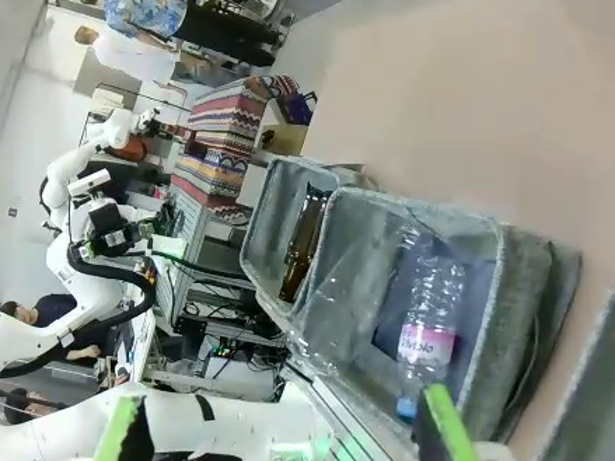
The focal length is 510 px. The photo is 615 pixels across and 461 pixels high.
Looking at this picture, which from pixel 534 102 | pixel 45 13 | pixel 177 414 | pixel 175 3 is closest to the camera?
pixel 534 102

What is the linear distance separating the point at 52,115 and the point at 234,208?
3803mm

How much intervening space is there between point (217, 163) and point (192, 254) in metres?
0.442

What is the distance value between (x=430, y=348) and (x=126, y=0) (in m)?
3.915

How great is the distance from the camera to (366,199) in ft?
1.840

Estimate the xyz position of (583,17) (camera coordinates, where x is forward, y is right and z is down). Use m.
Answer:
(0.457, 0.298, -0.230)

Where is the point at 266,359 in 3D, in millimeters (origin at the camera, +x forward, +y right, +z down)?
(2638, -213, 687)

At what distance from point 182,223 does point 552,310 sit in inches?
86.49

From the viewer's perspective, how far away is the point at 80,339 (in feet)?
2.920

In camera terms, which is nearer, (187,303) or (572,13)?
(572,13)

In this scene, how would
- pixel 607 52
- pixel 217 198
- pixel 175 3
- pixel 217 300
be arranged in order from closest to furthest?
pixel 607 52
pixel 217 198
pixel 217 300
pixel 175 3

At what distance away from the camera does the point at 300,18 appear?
12.548ft

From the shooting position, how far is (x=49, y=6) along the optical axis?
4.660m

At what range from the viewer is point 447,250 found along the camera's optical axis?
566 millimetres

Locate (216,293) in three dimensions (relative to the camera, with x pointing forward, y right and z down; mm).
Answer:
(2529, -461, 319)

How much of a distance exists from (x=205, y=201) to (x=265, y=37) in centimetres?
252.8

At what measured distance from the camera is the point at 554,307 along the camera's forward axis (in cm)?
41.6

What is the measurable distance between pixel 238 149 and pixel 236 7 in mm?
3105

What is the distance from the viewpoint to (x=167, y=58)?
4.546 m

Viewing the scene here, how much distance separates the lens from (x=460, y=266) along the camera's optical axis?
0.543 metres

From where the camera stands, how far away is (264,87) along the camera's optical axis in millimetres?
2207

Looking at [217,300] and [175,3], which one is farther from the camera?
[175,3]

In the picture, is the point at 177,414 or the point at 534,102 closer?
the point at 534,102
